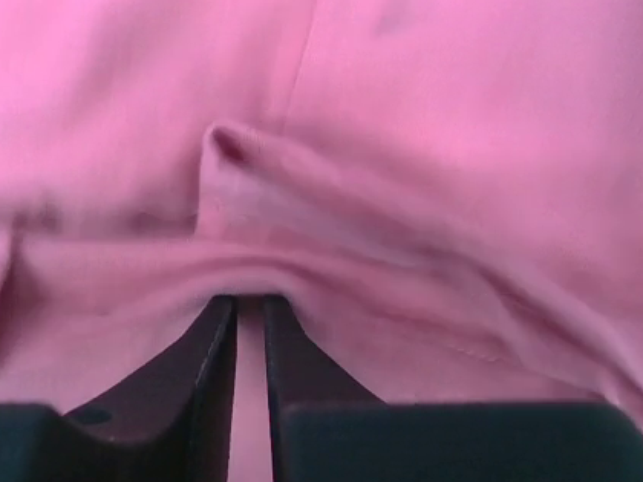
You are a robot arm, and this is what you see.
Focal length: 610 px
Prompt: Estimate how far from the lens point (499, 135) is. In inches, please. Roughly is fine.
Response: 6

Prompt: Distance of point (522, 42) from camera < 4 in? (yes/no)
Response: No

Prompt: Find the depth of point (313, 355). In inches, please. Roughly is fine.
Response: 4

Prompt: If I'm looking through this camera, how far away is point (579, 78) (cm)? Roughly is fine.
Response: 15

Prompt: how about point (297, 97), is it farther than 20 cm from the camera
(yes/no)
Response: No

